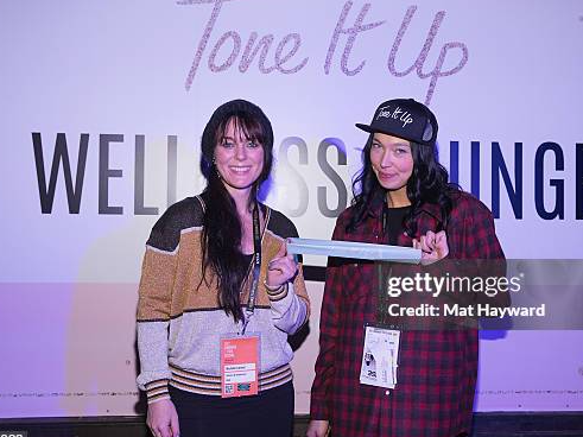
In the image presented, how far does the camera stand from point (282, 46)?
8.28ft

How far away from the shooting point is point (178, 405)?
1834 millimetres

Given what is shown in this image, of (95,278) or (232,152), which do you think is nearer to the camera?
(232,152)

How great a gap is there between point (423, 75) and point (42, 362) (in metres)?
1.92

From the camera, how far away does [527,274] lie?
2592 millimetres

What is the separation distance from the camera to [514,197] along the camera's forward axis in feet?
8.51

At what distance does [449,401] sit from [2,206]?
1.81 m

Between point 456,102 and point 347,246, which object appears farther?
point 456,102

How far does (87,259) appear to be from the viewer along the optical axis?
247 centimetres

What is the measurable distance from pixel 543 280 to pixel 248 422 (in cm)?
144

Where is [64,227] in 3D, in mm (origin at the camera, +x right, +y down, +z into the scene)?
(-891, 35, 2468)

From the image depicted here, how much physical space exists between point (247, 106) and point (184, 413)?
93 cm

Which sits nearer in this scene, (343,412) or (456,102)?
(343,412)

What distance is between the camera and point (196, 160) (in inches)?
99.6

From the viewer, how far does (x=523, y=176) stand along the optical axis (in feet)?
8.50

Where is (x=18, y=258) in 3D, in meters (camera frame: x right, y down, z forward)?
(-1.06, 0.15, 2.45)

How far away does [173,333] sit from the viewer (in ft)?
6.14

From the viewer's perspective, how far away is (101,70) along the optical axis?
2476 mm

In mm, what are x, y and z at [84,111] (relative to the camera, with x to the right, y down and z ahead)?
(-817, -425, 2478)

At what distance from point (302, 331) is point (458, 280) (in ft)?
2.57

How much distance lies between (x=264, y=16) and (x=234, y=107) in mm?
787
